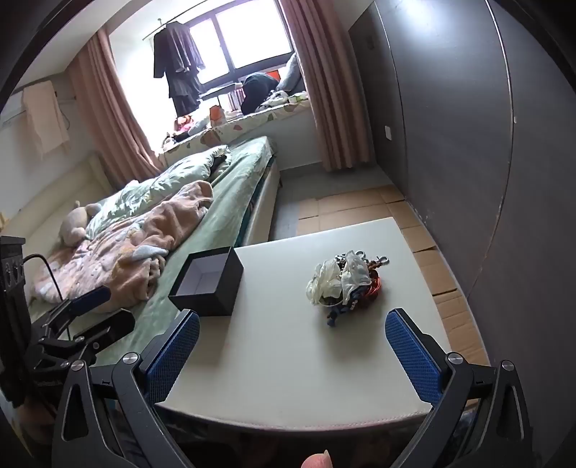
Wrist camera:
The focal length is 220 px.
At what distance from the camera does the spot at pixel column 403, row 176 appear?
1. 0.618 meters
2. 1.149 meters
2. 1.149 meters

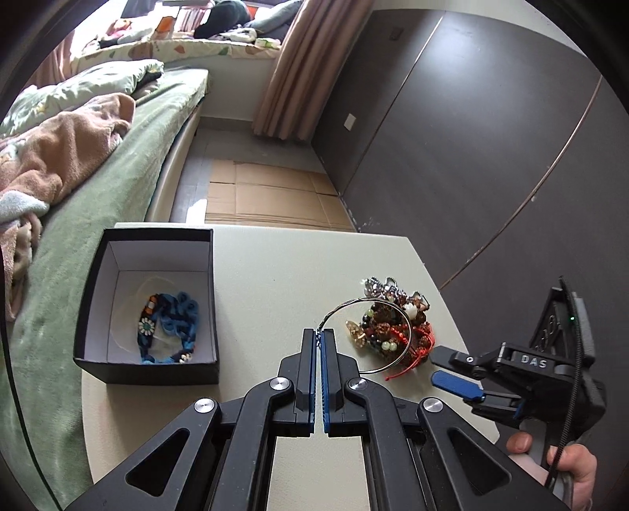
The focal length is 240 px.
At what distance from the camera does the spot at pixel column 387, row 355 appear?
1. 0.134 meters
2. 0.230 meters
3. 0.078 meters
2. 0.230 meters

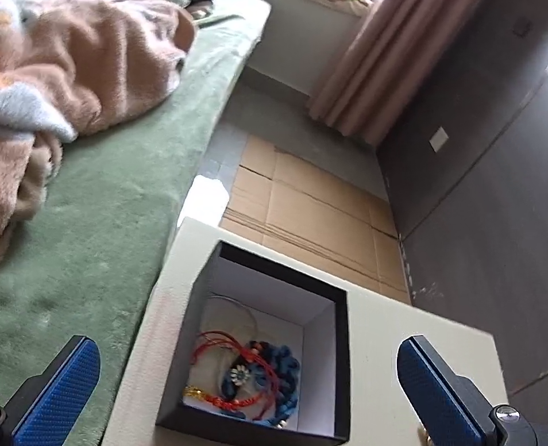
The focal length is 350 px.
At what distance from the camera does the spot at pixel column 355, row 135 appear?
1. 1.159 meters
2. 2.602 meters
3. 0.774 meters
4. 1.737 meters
4. 1.737 meters

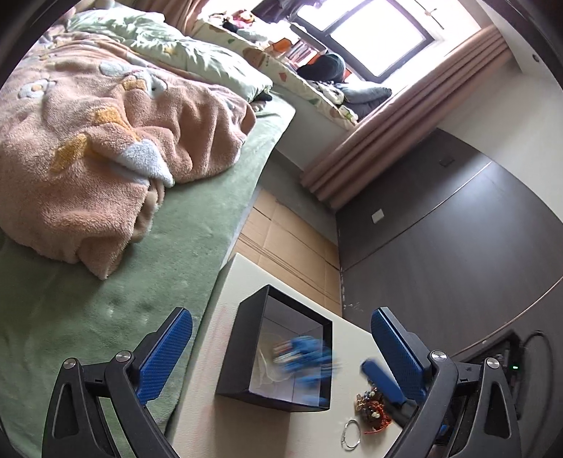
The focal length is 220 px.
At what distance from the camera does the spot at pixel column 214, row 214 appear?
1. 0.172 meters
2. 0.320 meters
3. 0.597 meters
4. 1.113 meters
2. 0.320 meters

